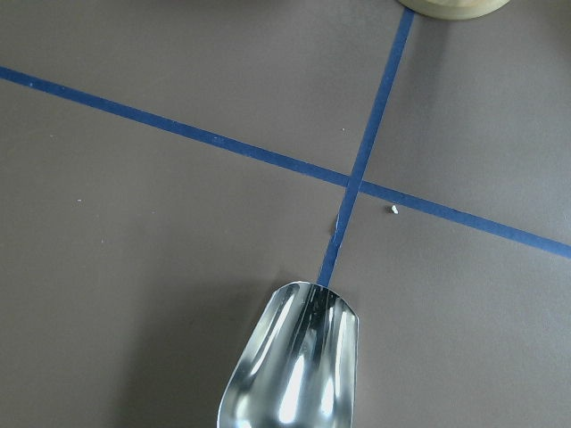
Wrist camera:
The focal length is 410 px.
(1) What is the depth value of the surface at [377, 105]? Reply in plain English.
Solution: Along the camera's viewing axis, the surface at [377, 105] is 34.8 cm out.
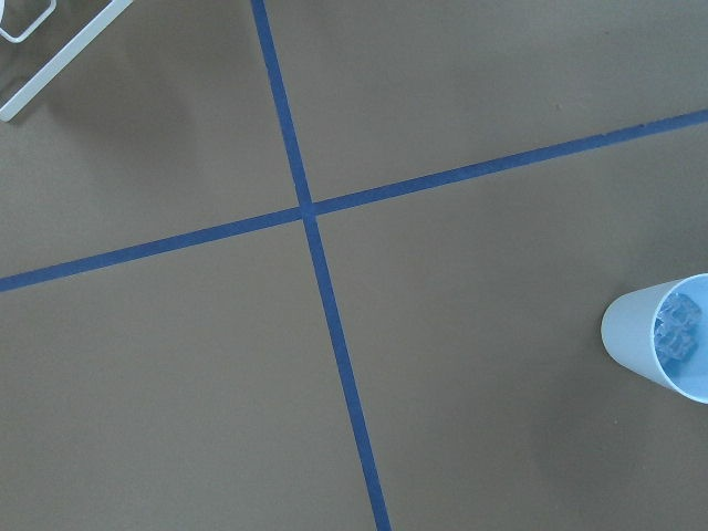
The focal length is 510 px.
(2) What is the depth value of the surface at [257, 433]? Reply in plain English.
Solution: Along the camera's viewing axis, the surface at [257, 433] is 37.7 cm out.
